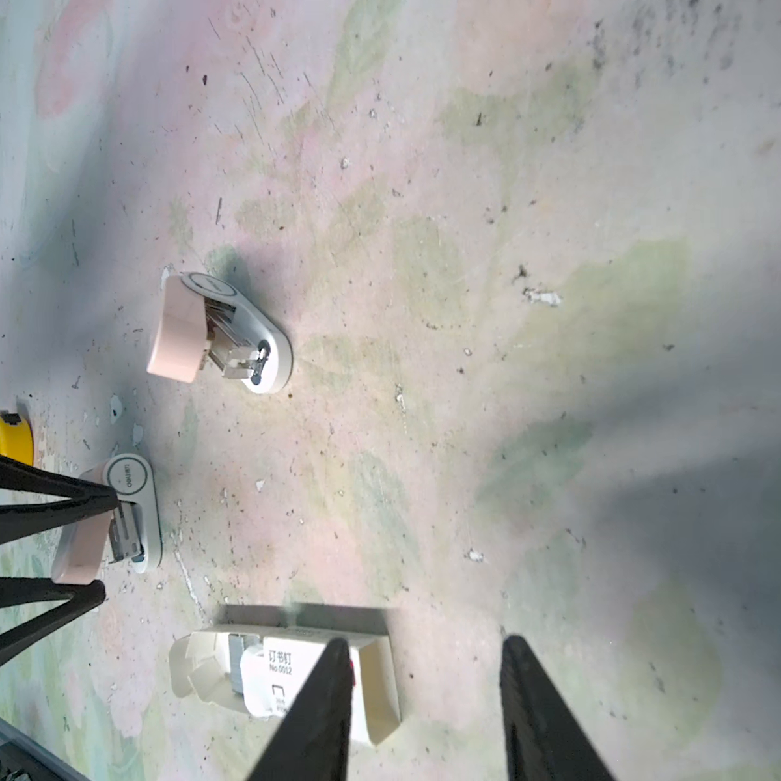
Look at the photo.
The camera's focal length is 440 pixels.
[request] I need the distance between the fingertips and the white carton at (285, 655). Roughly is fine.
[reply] The white carton sits 10 cm from the gripper's fingertips.
